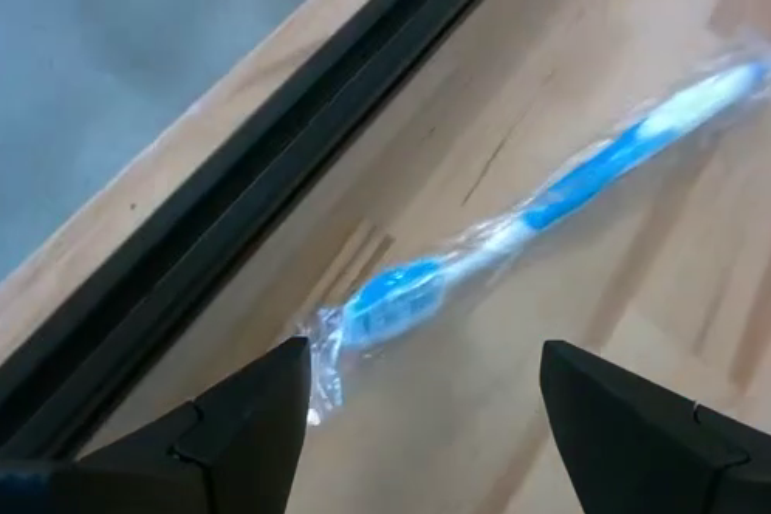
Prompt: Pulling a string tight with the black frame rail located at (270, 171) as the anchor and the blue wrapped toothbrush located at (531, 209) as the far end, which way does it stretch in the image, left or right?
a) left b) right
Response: b

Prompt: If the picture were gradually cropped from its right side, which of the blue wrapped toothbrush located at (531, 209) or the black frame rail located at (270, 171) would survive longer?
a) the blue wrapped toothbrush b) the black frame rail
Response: b

